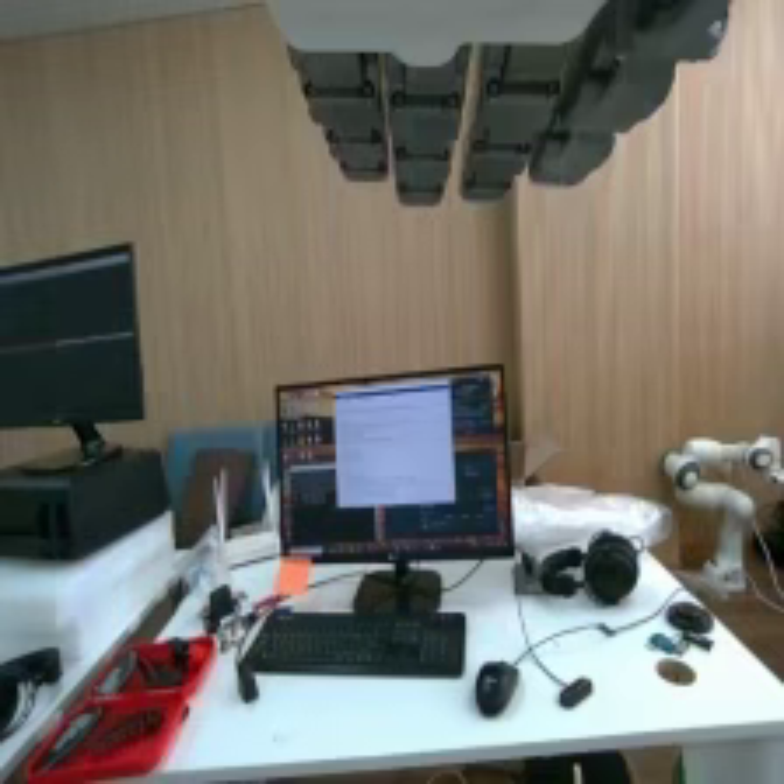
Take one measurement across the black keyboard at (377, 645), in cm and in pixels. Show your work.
Real span: about 42.9 cm
Opposite edges: (253, 645), (463, 645)
Span in the image = 463 - 253 = 210 px
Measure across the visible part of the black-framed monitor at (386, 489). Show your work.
Real span: about 52.5 cm
Opposite edges: (282, 495), (510, 484)
Span in the image = sqrt((510 - 282)^2 + (495 - 484)^2) = 228 px
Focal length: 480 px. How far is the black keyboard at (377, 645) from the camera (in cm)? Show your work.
Distance from the camera = focal length * real span / span in the image = 480 * 42.9 / 210 = 98.1 cm
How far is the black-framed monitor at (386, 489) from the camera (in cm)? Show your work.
Distance from the camera = focal length * real span / span in the image = 480 * 52.5 / 228 = 110.5 cm
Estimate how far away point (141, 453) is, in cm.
128.5
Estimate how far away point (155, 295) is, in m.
2.750
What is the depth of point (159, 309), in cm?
275.4
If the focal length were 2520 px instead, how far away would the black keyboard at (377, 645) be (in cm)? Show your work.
Distance from the camera = focal length * real span / span in the image = 2520 * 42.9 / 210 = 514.8 cm
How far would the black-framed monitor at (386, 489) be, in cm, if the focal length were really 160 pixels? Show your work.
Distance from the camera = focal length * real span / span in the image = 160 * 52.5 / 228 = 36.8 cm
